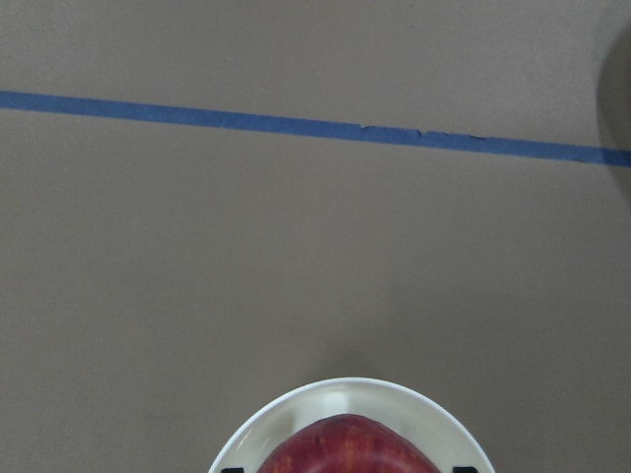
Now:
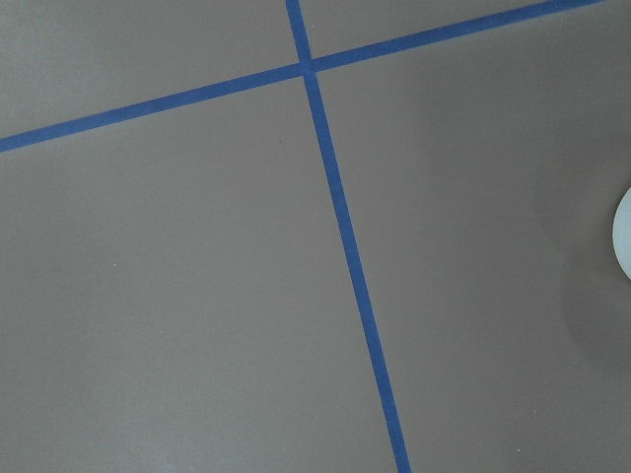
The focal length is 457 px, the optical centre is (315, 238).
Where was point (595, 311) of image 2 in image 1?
out of view
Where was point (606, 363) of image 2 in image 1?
out of view
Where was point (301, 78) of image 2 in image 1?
out of view
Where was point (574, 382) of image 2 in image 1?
out of view
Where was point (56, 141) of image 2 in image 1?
out of view
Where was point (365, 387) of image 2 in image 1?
out of view
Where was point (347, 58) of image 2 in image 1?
out of view
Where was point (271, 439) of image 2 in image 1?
out of view
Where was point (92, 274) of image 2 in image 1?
out of view
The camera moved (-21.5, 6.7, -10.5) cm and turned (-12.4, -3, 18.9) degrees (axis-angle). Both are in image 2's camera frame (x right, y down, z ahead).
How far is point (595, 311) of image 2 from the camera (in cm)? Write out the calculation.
Same point in image 1: out of view, so can't triangulate
Estimated depth ≈ 34.4 cm
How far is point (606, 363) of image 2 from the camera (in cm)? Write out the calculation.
Same point in image 1: out of view, so can't triangulate
Estimated depth ≈ 34.6 cm
